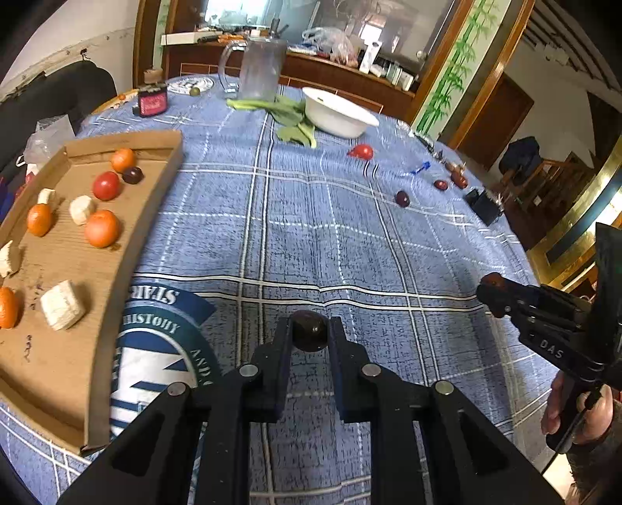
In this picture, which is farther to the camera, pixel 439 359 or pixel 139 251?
pixel 439 359

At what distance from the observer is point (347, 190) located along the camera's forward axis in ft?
0.934

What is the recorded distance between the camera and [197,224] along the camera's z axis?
197 mm

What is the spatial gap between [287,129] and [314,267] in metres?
0.268

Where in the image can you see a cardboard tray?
[97,310]

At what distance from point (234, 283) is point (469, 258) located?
1.023ft

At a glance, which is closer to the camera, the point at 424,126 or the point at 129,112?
the point at 129,112

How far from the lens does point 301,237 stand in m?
0.222

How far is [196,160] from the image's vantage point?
249 millimetres

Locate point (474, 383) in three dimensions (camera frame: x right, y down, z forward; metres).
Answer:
(0.165, 0.123, 0.173)

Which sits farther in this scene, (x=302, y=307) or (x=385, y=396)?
(x=302, y=307)

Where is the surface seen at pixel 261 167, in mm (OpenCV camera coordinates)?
(-58, -112, 268)

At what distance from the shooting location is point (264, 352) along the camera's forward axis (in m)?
0.091

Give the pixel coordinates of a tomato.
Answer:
(105, 185)

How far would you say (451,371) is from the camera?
177 mm

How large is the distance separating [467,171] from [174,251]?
692mm

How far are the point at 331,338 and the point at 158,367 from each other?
0.117 metres

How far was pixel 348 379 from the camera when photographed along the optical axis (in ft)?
0.243

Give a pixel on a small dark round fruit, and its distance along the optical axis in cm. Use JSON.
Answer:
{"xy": [310, 330], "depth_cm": 12.1}

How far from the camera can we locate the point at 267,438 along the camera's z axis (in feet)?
0.382
